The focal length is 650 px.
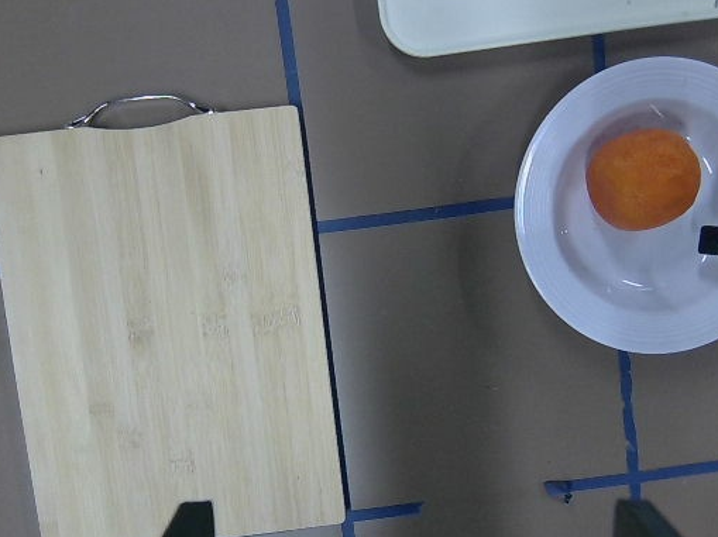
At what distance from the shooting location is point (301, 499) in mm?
520

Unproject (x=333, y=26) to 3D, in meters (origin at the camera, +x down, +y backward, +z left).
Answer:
(-0.186, -0.507, 0.019)

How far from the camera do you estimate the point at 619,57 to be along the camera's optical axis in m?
0.52

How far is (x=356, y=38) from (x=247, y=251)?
18.5 centimetres

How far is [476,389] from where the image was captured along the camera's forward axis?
52.9cm

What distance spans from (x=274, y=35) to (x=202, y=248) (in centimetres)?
17.3

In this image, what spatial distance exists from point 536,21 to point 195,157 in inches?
11.14

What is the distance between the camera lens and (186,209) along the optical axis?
505mm

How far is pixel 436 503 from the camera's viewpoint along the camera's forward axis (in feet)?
1.75

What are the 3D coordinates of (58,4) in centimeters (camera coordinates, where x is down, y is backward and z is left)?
(-20.0, -50.0, 22.8)

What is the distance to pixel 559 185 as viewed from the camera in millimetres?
501

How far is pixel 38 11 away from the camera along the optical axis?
500 millimetres

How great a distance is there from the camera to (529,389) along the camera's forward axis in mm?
531

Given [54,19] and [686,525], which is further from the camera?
[686,525]

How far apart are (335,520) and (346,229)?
9.24 inches

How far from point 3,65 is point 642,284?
20.60 inches

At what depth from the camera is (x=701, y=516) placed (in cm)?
54.2

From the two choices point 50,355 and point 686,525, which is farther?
point 686,525

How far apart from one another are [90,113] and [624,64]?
1.319 ft

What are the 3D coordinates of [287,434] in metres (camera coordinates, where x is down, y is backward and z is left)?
(0.132, -0.517, 0.057)
